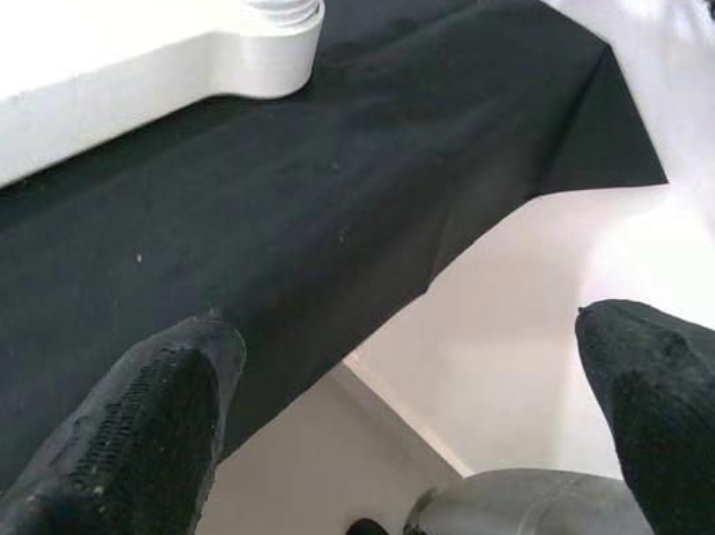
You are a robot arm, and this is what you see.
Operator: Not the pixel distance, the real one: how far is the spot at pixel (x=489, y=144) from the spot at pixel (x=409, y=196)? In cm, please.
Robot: Approx. 7.6 cm
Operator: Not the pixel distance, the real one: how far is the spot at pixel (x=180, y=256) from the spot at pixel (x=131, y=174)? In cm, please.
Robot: Approx. 5.0 cm
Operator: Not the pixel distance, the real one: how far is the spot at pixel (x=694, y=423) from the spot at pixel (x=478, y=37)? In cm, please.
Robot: Approx. 35.6 cm
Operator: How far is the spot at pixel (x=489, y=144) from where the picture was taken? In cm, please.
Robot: Approx. 32.7 cm
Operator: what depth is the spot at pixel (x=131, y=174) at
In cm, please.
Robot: Approx. 24.5 cm
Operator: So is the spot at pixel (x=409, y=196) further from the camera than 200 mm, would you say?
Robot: Yes
